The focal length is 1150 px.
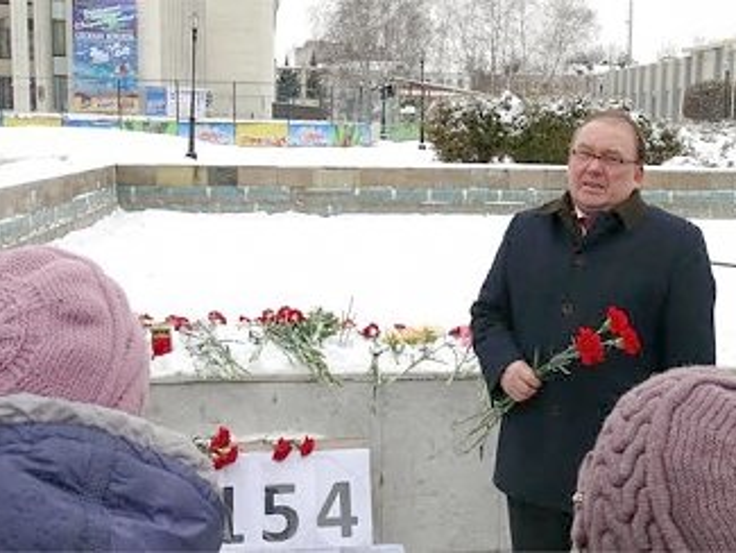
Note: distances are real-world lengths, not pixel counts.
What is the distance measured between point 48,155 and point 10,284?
19375 millimetres

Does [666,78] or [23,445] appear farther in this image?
[666,78]

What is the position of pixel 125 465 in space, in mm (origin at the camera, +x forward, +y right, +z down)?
(1287, -266, 208)

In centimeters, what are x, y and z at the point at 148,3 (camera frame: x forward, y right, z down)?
(4383, -822, -1025)

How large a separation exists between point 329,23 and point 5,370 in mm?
55108

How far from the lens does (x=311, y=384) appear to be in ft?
12.6

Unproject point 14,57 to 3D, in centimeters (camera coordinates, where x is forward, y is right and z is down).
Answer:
(4828, -1446, -897)

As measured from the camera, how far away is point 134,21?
4446cm

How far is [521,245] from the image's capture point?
9.14 feet

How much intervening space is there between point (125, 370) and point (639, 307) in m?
1.55

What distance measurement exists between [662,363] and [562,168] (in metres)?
11.2

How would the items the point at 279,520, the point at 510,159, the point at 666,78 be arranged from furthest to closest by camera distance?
1. the point at 666,78
2. the point at 510,159
3. the point at 279,520

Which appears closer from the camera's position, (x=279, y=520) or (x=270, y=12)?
(x=279, y=520)

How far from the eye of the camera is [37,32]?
47836 millimetres

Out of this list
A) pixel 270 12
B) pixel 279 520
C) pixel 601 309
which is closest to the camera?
pixel 601 309

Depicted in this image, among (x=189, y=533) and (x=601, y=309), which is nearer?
(x=189, y=533)

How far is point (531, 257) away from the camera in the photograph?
2750 millimetres

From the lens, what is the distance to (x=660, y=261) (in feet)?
8.71

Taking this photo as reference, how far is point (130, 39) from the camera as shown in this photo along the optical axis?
146 ft

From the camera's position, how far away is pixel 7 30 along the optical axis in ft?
175

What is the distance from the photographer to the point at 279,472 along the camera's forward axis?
3476mm

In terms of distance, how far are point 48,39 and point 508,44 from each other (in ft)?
65.4

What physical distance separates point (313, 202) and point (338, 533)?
10353 millimetres
